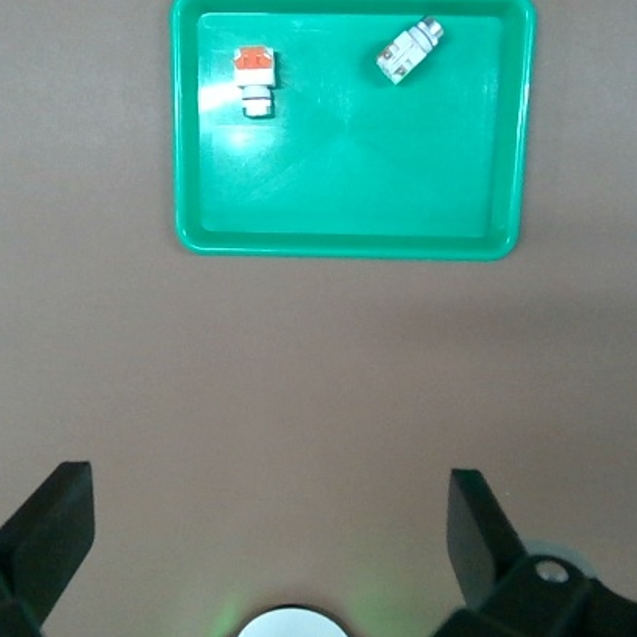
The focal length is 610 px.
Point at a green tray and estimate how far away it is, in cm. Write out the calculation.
Pixel: (352, 245)
Edges: (171, 122), (527, 124)
Size in the image = √((527 − 171)² + (124 − 122)²) = 356 px
Physical size ≈ 33.9 cm
Depth = focal length × physical size ÷ size in the image = 610 × 33.9 ÷ 356 = 58.1 cm
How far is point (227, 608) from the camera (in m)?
0.706
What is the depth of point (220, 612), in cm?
70.7
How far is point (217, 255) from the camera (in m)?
0.603
